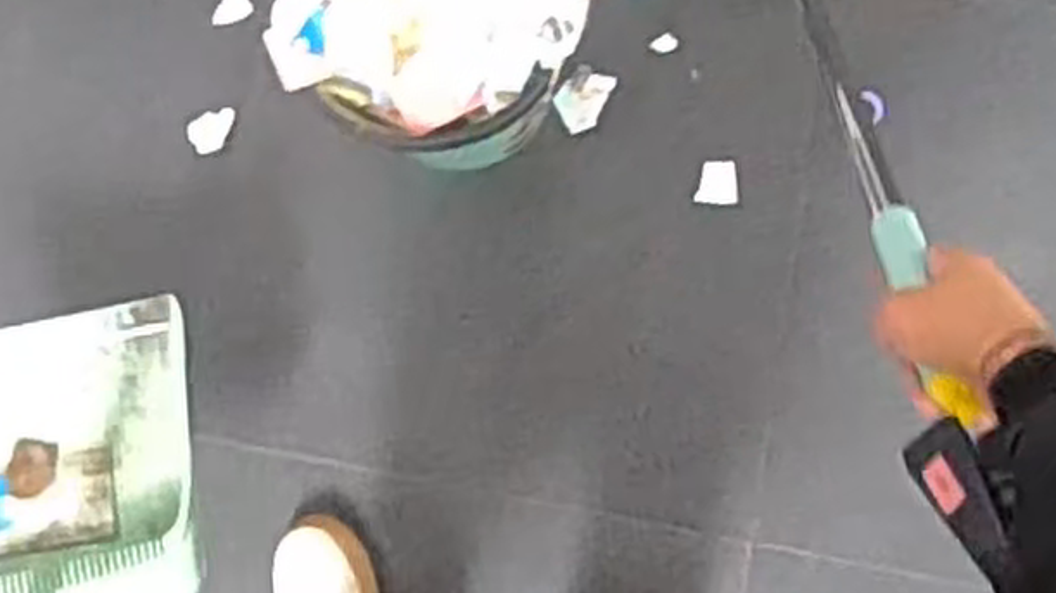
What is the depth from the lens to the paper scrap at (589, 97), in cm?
136.9
